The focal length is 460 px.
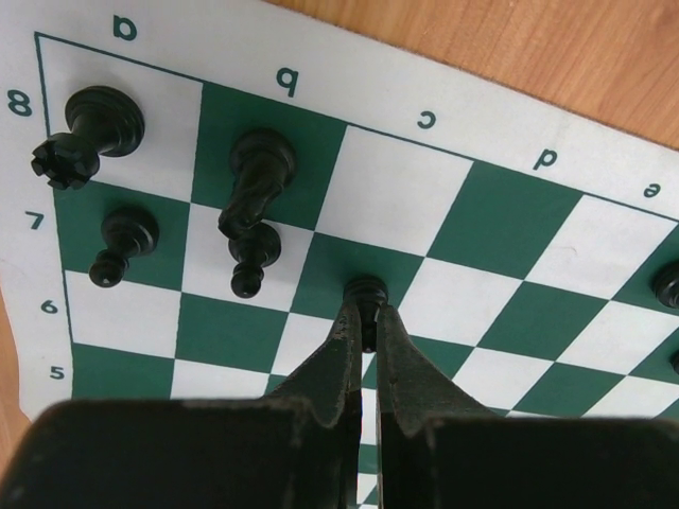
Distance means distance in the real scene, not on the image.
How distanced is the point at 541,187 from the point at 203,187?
9.9 cm

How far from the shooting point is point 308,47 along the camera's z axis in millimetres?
110

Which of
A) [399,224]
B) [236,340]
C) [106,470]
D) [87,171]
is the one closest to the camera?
[106,470]

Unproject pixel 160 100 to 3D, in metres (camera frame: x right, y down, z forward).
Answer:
(-0.045, -0.039, 0.119)

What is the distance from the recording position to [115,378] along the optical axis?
0.623 feet

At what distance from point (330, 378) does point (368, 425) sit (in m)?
0.01

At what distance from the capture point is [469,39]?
0.11 m

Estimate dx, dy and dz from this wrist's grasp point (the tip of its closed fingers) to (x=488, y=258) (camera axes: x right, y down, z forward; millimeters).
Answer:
(39, -18, 1)

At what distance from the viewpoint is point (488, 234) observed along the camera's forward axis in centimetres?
14.4

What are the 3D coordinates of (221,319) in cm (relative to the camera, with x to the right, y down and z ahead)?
(-4.2, 2.3, 16.9)

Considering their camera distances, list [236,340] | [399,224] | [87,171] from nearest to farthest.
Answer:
[87,171] < [399,224] < [236,340]

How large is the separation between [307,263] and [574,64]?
95mm

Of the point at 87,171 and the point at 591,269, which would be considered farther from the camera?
the point at 591,269

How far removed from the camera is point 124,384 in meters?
0.19

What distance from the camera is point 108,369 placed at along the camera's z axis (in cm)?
18.7

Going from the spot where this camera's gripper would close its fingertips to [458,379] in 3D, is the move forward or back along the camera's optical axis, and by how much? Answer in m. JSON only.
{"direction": "forward", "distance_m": 0.042}

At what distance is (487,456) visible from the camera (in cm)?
3.2

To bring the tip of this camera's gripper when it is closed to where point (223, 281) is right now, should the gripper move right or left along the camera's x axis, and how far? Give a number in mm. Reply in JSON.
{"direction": "left", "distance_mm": 49}

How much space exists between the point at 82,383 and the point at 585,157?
202 millimetres

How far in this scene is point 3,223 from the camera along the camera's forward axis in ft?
0.47

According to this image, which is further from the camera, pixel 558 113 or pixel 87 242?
pixel 87 242

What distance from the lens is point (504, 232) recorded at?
0.14 metres

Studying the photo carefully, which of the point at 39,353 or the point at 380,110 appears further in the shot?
the point at 39,353

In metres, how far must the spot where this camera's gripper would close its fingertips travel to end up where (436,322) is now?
0.03

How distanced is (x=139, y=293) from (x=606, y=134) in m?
0.15

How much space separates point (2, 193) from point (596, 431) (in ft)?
0.52

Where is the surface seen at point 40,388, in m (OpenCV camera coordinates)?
(-0.120, 0.054, 0.193)
